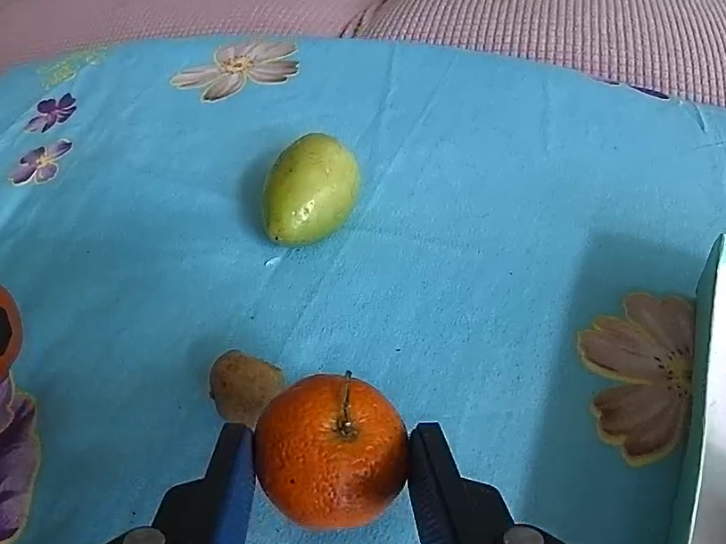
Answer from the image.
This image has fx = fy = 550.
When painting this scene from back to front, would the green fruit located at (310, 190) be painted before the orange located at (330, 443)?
Yes.
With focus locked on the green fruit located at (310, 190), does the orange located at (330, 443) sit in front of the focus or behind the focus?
In front of the focus.
